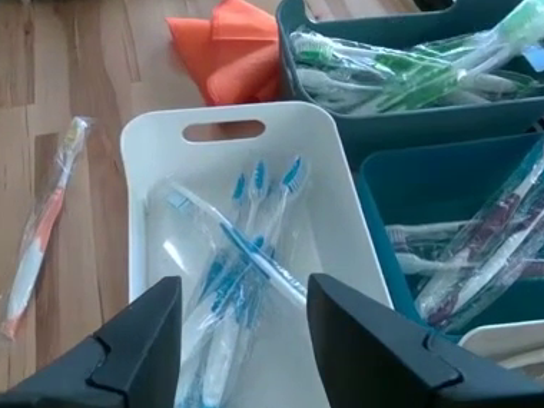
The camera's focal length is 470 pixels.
Q1. The point at column 3, row 30 is how far from the camera?
(A) 795mm
(B) 1414mm
(C) 2512mm
(D) 448mm
A1. D

Q2. So how far is the point at column 3, row 30 from the point at column 95, row 196?
(A) 165mm
(B) 245mm
A2. B

Q3. Find the depth of the point at column 17, row 132.
(A) 632mm
(B) 375mm
A3. B

Q4. Would you say the point at column 423, row 136 sits under 600mm away from the camera?
(A) No
(B) Yes
A4. B

